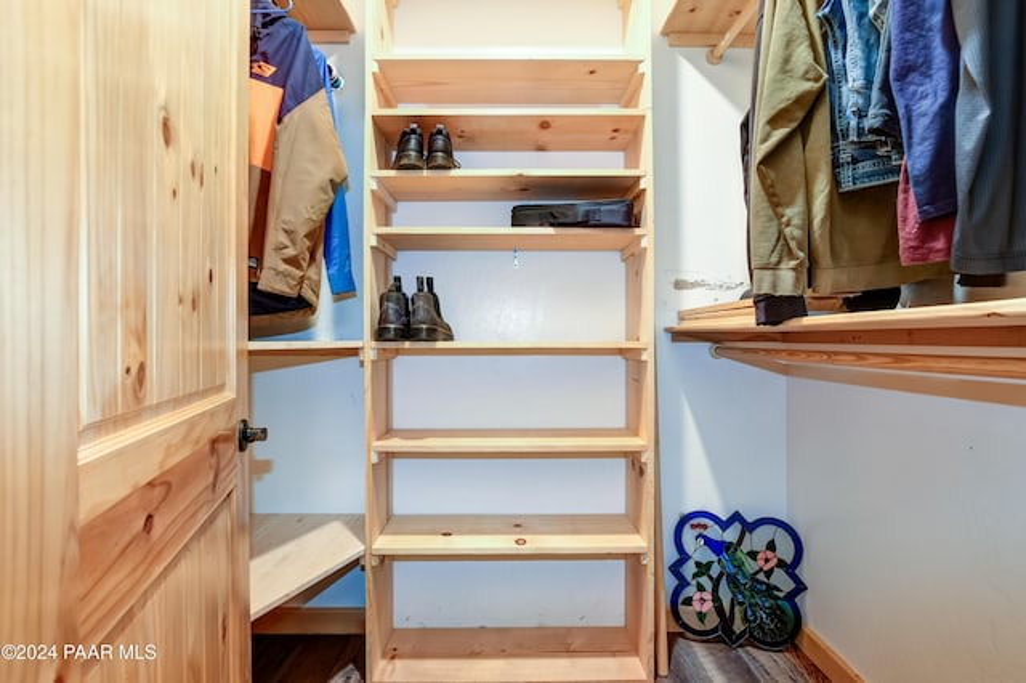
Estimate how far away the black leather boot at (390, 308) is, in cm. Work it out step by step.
Edges: (395, 275), (392, 341)
True span ≈ 18.5 cm
Span in pixels = √((395 − 392)² + (341 − 275)²) = 66 px
Focal length ≈ 520 px
Depth = focal length × true span / span in pixels = 520 × 18.5 / 66 = 145.8 cm
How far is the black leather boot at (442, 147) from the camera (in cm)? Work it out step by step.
Edges: (442, 124), (442, 170)
True span ≈ 12.8 cm
Span in pixels = 170 − 124 = 46 px
Depth = focal length × true span / span in pixels = 520 × 12.8 / 46 = 144.7 cm
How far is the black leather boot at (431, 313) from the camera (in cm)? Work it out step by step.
Edges: (430, 276), (430, 341)
True span ≈ 18.4 cm
Span in pixels = 341 − 276 = 65 px
Depth = focal length × true span / span in pixels = 520 × 18.4 / 65 = 147.2 cm
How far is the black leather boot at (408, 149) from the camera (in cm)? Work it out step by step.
Edges: (411, 123), (411, 170)
True span ≈ 13.4 cm
Span in pixels = 170 − 123 = 47 px
Depth = focal length × true span / span in pixels = 520 × 13.4 / 47 = 148.3 cm
